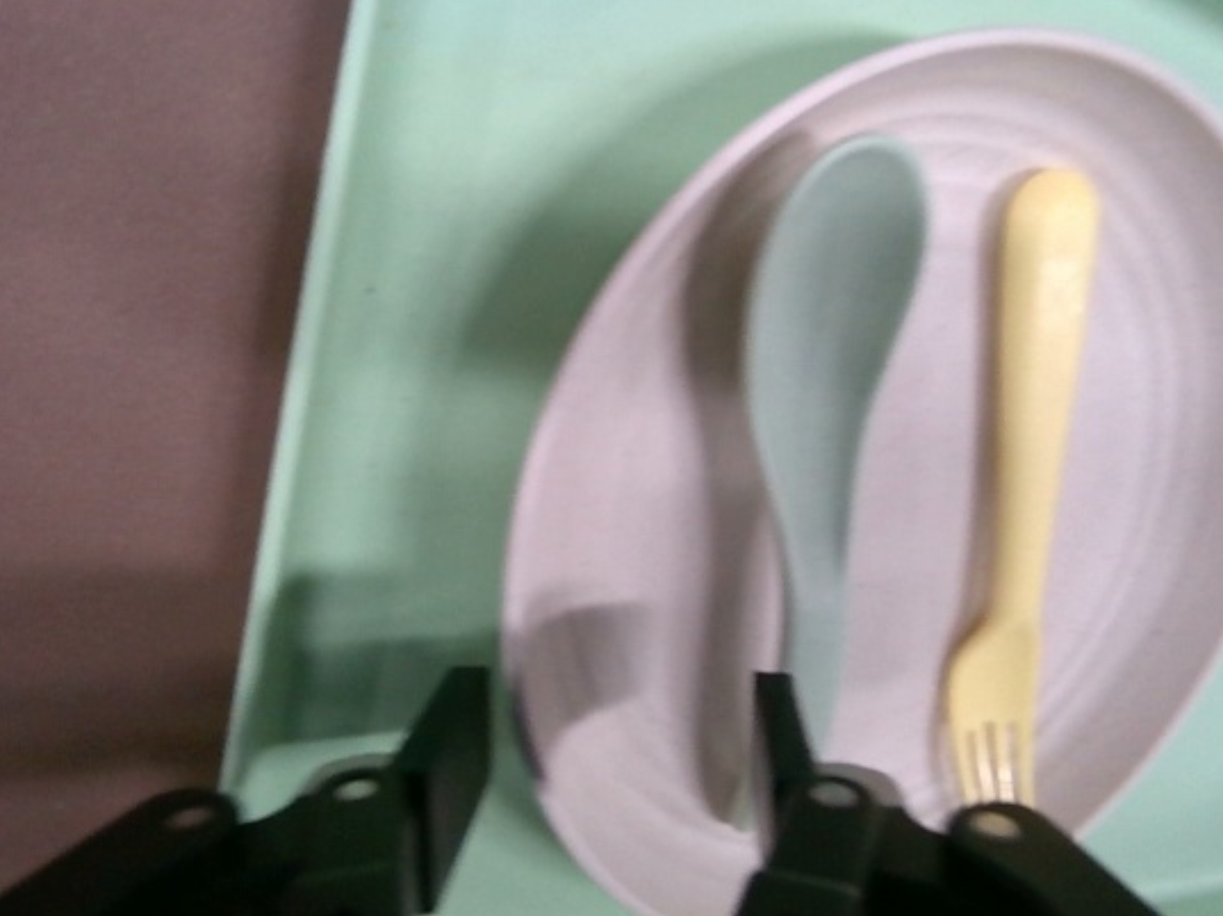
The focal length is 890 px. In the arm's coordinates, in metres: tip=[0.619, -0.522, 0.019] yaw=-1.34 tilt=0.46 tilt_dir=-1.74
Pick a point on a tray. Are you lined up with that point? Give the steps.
Tray: pixel (568, 30)
Spot straight below the gripper: (610, 737)
Error right in the picture ≈ 0.002 m
Error up in the picture ≈ 0.126 m
Picture right, in the arm's axes = (cos(yaw), sin(yaw)) = (cos(-1.34), sin(-1.34)) = (0.229, -0.973)
Picture up, in the arm's axes = (-sin(yaw), cos(yaw)) = (0.973, 0.229)
Move = error right × picture right + error up × picture up = 0.002 × (0.229, -0.973) + 0.126 × (0.973, 0.229) = (0.123, 0.027) m
New position = tip + move = (0.619, -0.522) + (0.123, 0.027) = (0.742, -0.495) m
Length of the move = √(0.123² + 0.027²) = 0.126 m
Lined up (within 0.02 m)? 0.126 ≥ 0.02, so no
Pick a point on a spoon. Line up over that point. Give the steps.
Spoon: pixel (836, 270)
Spot straight below the gripper: (610, 737)
Error right in the picture ≈ 0.045 m
Error up in the picture ≈ 0.086 m
Picture right, in the arm's axes = (cos(yaw), sin(yaw)) = (cos(-1.34), sin(-1.34)) = (0.229, -0.973)
Picture up, in the arm's axes = (-sin(yaw), cos(yaw)) = (0.973, 0.229)
Move = error right × picture right + error up × picture up = 0.045 × (0.229, -0.973) + 0.086 × (0.973, 0.229) = (0.094, -0.024) m
New position = tip + move = (0.619, -0.522) + (0.094, -0.024) = (0.713, -0.546) m
Length of the move = √(0.094² + (-0.024)²) = 0.097 m
Lined up to begin with (within 0.02 m)? 0.097 ≥ 0.02, so no
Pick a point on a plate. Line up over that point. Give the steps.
Plate: pixel (645, 611)
Spot straight below the gripper: (610, 737)
Error right in the picture ≈ 0.010 m
Error up in the picture ≈ 0.021 m
Picture right, in the arm's axes = (cos(yaw), sin(yaw)) = (cos(-1.34), sin(-1.34)) = (0.229, -0.973)
Picture up, in the arm's axes = (-sin(yaw), cos(yaw)) = (0.973, 0.229)
Move = error right × picture right + error up × picture up = 0.010 × (0.229, -0.973) + 0.021 × (0.973, 0.229) = (0.023, -0.005) m
New position = tip + move = (0.619, -0.522) + (0.023, -0.005) = (0.642, -0.527) m
Length of the move = √(0.023² + (-0.005)²) = 0.024 m
Lined up to begin with (within 0.02 m)? 0.024 ≥ 0.02, so no
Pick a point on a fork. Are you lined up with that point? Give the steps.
Fork: pixel (1048, 226)
Spot straight below the gripper: (610, 737)
Error right in the picture ≈ 0.102 m
Error up in the picture ≈ 0.091 m
Picture right, in the arm's axes = (cos(yaw), sin(yaw)) = (cos(-1.34), sin(-1.34)) = (0.229, -0.973)
Picture up, in the arm's axes = (-sin(yaw), cos(yaw)) = (0.973, 0.229)
Move = error right × picture right + error up × picture up = 0.102 × (0.229, -0.973) + 0.091 × (0.973, 0.229) = (0.112, -0.078) m
New position = tip + move = (0.619, -0.522) + (0.112, -0.078) = (0.731, -0.600) m
Length of the move = √(0.112² + (-0.078)²) = 0.136 m
Lined up (within 0.02 m)? 0.136 ≥ 0.02, so no
